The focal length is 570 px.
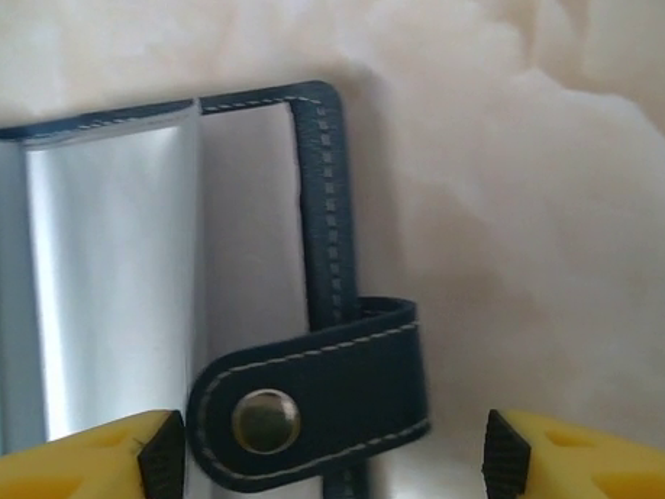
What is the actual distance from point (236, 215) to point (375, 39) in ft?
0.151

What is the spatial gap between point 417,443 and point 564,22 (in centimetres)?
8.7

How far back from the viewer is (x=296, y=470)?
96 millimetres

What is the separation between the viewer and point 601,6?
10.4 cm

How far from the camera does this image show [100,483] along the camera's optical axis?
6.8cm

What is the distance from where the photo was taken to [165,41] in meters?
0.123

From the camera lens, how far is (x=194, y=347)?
0.383 feet

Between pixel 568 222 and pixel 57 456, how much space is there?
0.093 metres

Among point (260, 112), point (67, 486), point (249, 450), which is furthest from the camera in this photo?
point (260, 112)

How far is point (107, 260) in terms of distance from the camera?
0.399 ft

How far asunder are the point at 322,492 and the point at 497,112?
0.281 ft

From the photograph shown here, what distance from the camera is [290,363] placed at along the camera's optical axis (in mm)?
95

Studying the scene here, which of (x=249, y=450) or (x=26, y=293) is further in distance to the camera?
(x=26, y=293)

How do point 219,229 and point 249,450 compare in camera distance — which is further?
point 219,229

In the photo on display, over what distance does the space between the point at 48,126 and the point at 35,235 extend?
0.026 m

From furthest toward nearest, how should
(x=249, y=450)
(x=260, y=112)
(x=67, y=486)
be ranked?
(x=260, y=112) → (x=249, y=450) → (x=67, y=486)

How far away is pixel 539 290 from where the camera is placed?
0.360 ft

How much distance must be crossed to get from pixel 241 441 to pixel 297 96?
2.62 inches

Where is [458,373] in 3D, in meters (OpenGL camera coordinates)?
(0.025, -0.025, -0.114)

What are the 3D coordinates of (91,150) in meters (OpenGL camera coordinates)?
(-0.052, 0.022, -0.122)

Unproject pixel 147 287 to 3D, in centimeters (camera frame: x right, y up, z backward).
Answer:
(-3.9, -0.8, -11.9)

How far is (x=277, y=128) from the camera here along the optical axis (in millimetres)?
117
